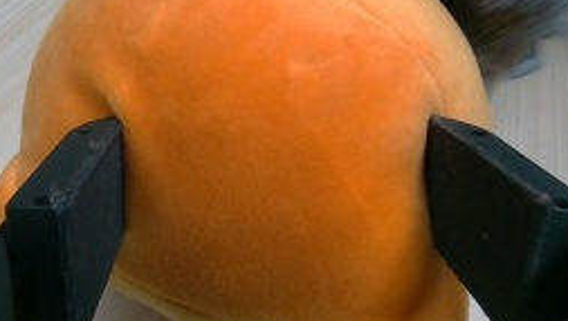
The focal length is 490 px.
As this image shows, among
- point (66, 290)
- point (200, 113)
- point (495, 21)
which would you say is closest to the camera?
point (66, 290)

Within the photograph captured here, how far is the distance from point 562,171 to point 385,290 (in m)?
0.174

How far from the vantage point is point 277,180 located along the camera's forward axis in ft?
0.284

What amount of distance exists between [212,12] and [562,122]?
0.220 metres

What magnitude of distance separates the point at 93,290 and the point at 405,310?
0.055 meters

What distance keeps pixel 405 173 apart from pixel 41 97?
74 millimetres

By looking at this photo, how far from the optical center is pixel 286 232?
8.8cm

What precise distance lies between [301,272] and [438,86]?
0.143ft

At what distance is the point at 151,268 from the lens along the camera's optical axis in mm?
93

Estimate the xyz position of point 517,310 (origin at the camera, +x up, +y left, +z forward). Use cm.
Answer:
(-2.1, -3.3, 7.6)

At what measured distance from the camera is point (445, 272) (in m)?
0.097

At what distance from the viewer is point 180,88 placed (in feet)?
0.280

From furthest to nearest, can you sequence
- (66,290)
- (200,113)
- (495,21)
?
1. (495,21)
2. (200,113)
3. (66,290)

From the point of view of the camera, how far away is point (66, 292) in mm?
65

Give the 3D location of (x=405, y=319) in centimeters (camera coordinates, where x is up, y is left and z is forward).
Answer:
(-2.9, -2.2, 9.5)

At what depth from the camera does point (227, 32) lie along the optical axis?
8.5 centimetres

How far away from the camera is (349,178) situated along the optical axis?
3.45 inches

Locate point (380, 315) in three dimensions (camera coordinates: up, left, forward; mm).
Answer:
(-28, -17, 93)

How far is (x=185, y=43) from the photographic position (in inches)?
3.35

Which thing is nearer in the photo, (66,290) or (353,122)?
(66,290)
